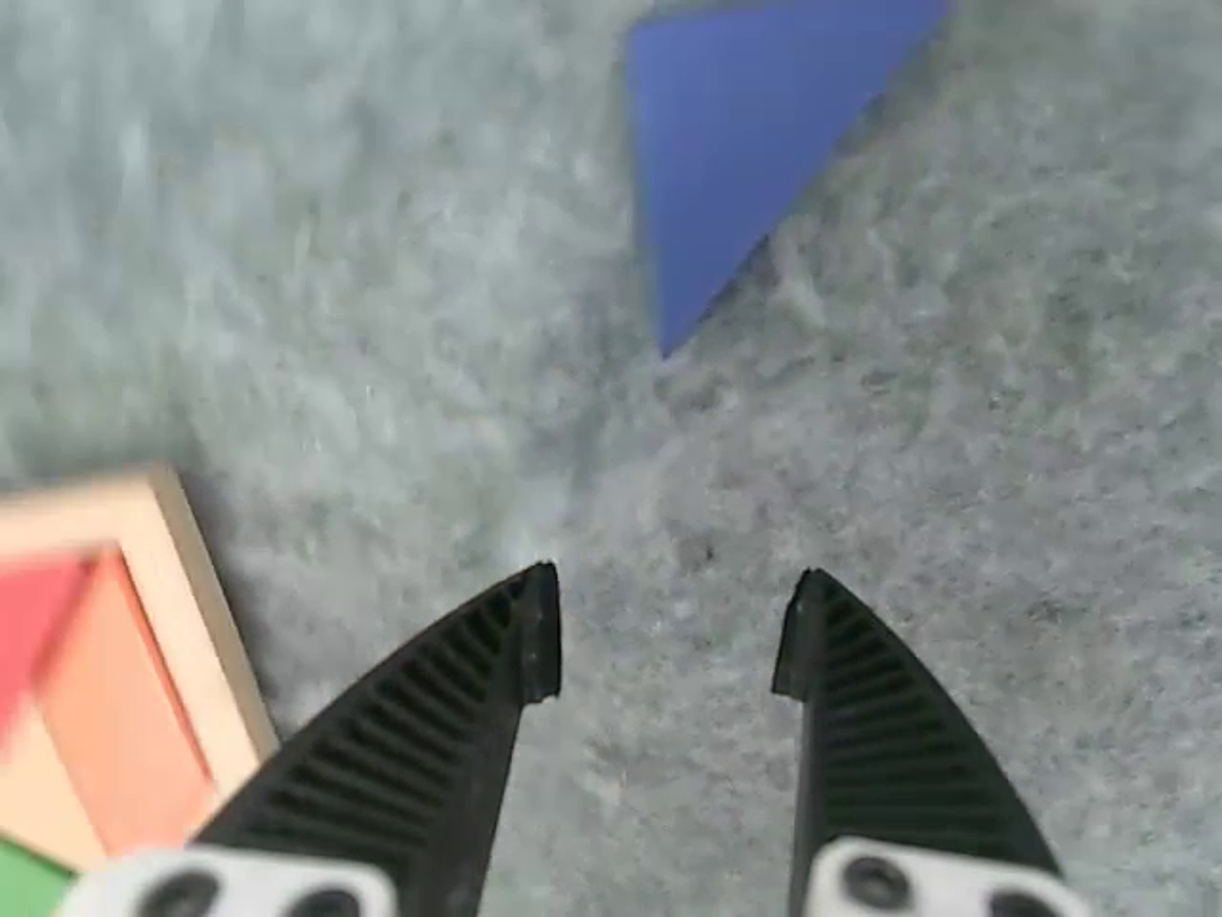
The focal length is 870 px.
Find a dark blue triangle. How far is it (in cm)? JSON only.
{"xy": [764, 132], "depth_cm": 12.8}
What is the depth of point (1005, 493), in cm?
15.1
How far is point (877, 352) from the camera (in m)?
0.14
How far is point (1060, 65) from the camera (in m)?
0.13
